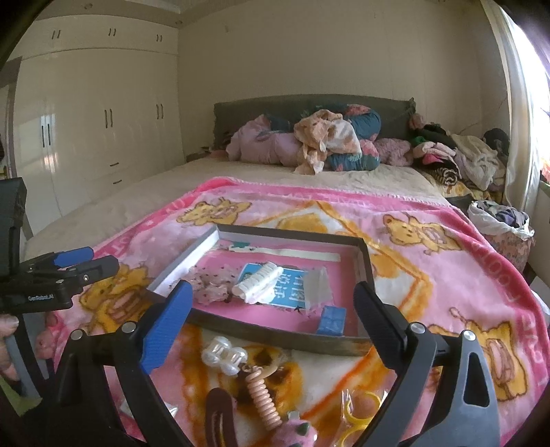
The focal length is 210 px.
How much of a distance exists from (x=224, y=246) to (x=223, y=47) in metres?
2.794

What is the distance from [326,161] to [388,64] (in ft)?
5.146

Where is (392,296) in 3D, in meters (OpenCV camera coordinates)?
(0.180, 0.107, 0.269)

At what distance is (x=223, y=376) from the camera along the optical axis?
0.593ft

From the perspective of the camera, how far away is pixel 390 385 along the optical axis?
146mm

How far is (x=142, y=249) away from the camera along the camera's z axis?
41.8 centimetres

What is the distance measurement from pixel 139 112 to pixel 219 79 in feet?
3.526

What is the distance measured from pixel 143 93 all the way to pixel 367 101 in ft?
8.424

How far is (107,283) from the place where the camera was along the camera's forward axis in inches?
11.97

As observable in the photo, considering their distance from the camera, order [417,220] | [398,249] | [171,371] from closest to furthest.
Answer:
[171,371] → [398,249] → [417,220]

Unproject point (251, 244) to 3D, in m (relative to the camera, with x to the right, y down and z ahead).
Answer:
(-0.045, 0.037, 0.430)

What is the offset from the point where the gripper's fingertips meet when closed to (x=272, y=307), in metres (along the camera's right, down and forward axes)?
(-0.003, 0.076, 0.146)

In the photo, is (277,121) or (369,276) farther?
(277,121)

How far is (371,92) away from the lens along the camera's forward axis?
1.649 meters

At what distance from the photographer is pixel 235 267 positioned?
362 millimetres

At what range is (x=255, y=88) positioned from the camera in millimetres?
2048

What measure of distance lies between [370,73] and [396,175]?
4.543 feet

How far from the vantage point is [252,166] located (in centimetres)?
135.5

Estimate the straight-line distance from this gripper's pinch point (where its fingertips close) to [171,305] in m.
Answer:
0.065

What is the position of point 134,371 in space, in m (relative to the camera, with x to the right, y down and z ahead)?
(-0.047, 0.049, 0.046)

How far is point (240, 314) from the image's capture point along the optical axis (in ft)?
0.868

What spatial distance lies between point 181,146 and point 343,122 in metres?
2.453

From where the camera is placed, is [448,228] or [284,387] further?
[448,228]

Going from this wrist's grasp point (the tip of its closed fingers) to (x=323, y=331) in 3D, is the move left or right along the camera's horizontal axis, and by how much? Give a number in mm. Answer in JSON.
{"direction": "right", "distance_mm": 55}

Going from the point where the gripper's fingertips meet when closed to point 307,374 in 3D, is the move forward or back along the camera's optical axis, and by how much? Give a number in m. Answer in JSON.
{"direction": "forward", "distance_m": 0.051}

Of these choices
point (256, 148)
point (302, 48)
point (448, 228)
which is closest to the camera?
point (448, 228)

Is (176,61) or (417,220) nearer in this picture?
(417,220)
